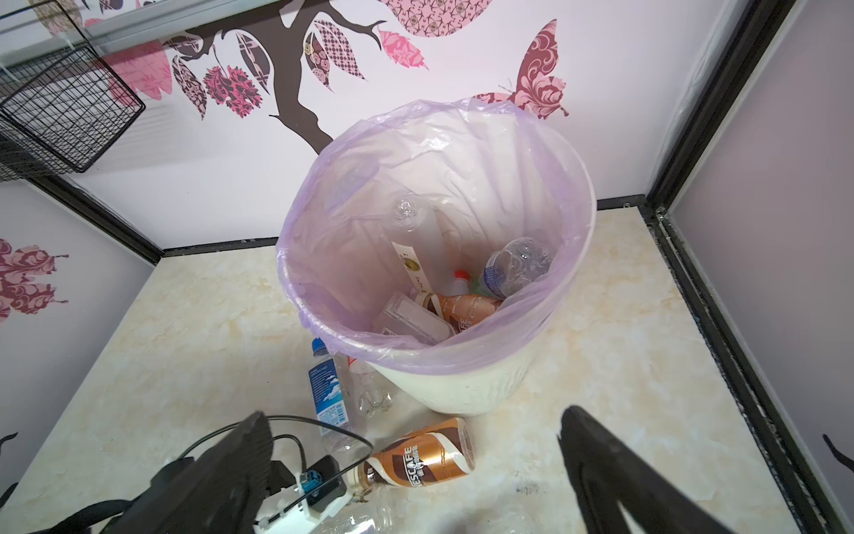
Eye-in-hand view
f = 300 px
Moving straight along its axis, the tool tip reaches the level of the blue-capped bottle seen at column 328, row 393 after 23.9 cm.
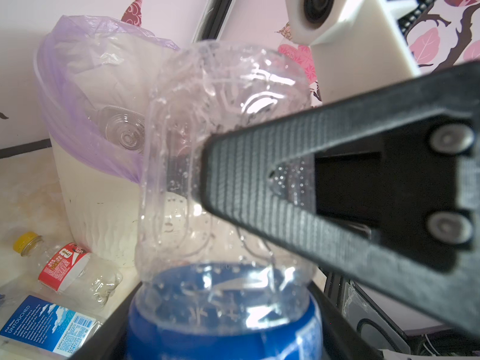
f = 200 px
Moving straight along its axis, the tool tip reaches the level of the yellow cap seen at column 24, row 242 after 16.6 cm.
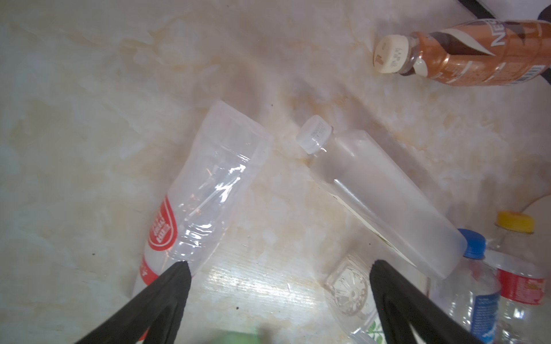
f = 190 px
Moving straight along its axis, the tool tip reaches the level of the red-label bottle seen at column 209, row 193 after 5.7 cm.
